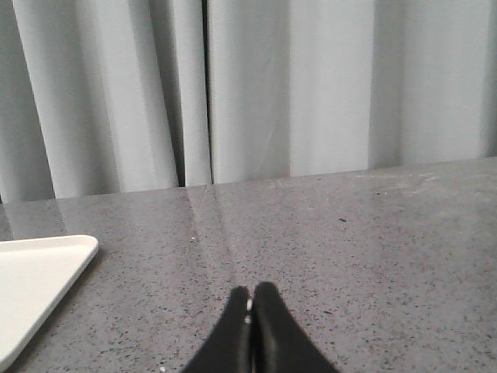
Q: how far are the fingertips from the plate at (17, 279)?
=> around 0.356 meters
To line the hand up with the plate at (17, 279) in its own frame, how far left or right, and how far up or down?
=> left 0.218 meters, down 0.137 meters
